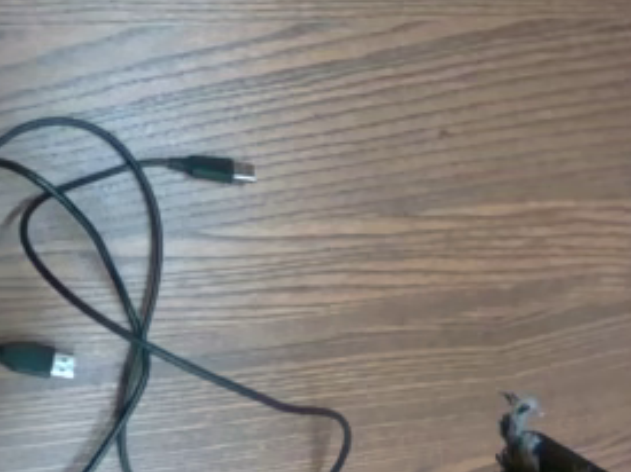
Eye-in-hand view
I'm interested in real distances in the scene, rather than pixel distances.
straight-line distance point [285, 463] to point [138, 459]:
91 mm
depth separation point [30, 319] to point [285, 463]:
66 mm
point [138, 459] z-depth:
425 mm
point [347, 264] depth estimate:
471 mm
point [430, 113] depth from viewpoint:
489 mm
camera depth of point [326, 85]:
460 mm
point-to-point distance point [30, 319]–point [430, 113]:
276 mm
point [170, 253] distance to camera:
426 mm
